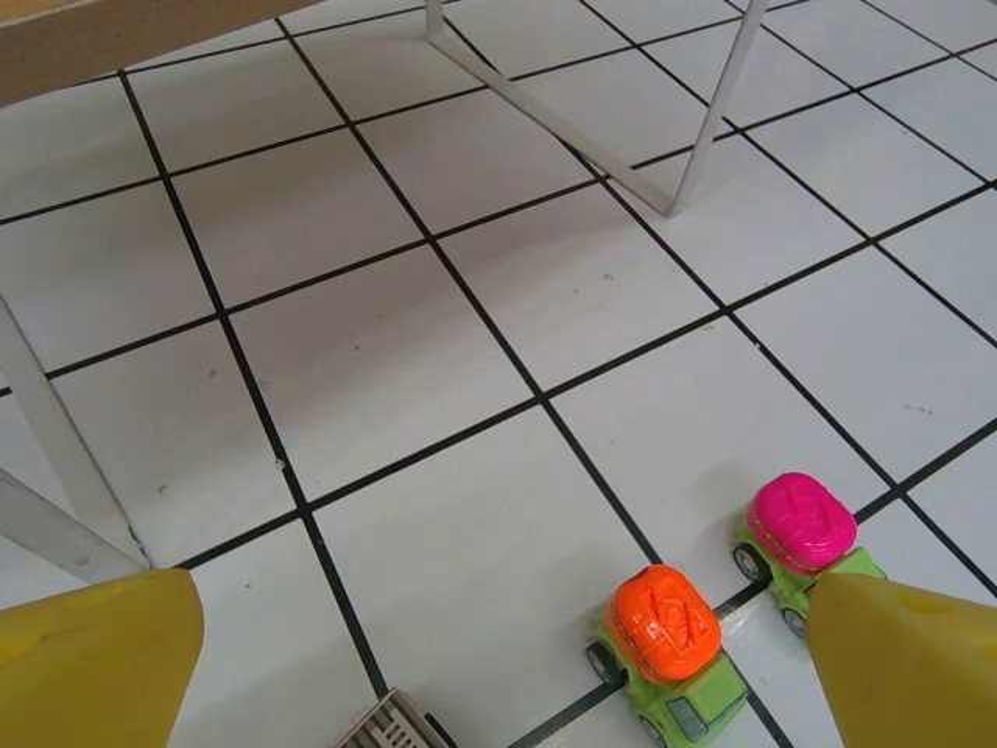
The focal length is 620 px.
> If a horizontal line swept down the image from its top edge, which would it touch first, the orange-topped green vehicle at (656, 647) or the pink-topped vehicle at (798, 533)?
The pink-topped vehicle.
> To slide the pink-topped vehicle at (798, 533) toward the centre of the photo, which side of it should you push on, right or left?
Right.
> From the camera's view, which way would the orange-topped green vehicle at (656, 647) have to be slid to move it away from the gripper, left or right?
Right.
